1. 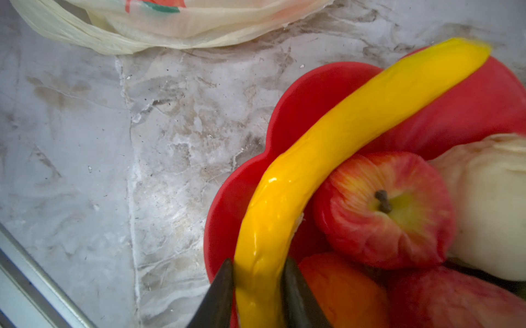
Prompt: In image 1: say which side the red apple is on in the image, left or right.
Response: right

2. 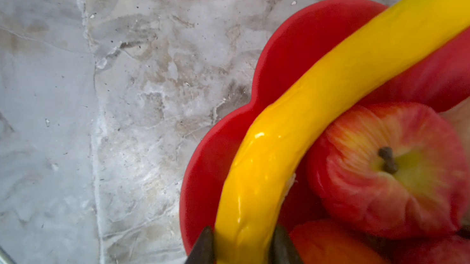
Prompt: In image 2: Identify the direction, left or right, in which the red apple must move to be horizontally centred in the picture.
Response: left

